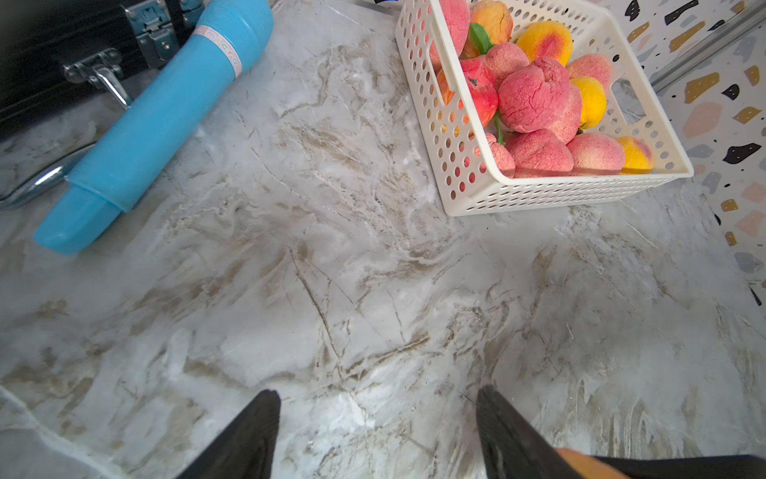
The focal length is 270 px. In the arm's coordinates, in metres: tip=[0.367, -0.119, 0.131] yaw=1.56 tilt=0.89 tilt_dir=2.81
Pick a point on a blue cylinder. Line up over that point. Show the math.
Blue cylinder: pixel (126, 160)
Spot straight below the gripper: (321, 380)
Offset right in the image ~ -0.135 m
Offset up in the image ~ 0.123 m
Image right, in the arm's axes = (cos(yaw), sin(yaw)) = (cos(1.56), sin(1.56)) = (0.011, 1.000)
Image up, in the arm's axes = (-sin(yaw), cos(yaw)) = (-1.000, 0.011)
Move = offset right * image right + offset up * image up = -0.135 * (0.011, 1.000) + 0.123 * (-1.000, 0.011) = (-0.124, -0.134) m
New position = tip + move = (0.367, -0.119) + (-0.124, -0.134) = (0.243, -0.253) m
Distance to move = sqrt((-0.124)**2 + (-0.134)**2) = 0.183 m
Already lined up (within 0.02 m)? 0.183 >= 0.02, so no
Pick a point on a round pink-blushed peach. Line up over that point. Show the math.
Round pink-blushed peach: pixel (541, 155)
Spot straight below the gripper: (321, 380)
Offset right in the image ~ 0.190 m
Offset up in the image ~ 0.188 m
Image right, in the arm's axes = (cos(yaw), sin(yaw)) = (cos(1.56), sin(1.56)) = (0.011, 1.000)
Image up, in the arm's axes = (-sin(yaw), cos(yaw)) = (-1.000, 0.011)
Move = offset right * image right + offset up * image up = 0.190 * (0.011, 1.000) + 0.188 * (-1.000, 0.011) = (-0.186, 0.192) m
New position = tip + move = (0.367, -0.119) + (-0.186, 0.192) = (0.181, 0.073) m
Distance to move = sqrt((-0.186)**2 + 0.192**2) = 0.267 m
Already lined up (within 0.02 m)? 0.267 >= 0.02, so no
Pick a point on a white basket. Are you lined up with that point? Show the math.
White basket: pixel (493, 193)
Spot straight below the gripper: (321, 380)
Offset right in the image ~ 0.130 m
Offset up in the image ~ 0.139 m
Image right, in the arm's axes = (cos(yaw), sin(yaw)) = (cos(1.56), sin(1.56)) = (0.011, 1.000)
Image up, in the arm's axes = (-sin(yaw), cos(yaw)) = (-1.000, 0.011)
Move = offset right * image right + offset up * image up = 0.130 * (0.011, 1.000) + 0.139 * (-1.000, 0.011) = (-0.138, 0.132) m
New position = tip + move = (0.367, -0.119) + (-0.138, 0.132) = (0.229, 0.013) m
Distance to move = sqrt((-0.138)**2 + 0.132**2) = 0.191 m
Lined up (within 0.02 m)? 0.191 >= 0.02, so no
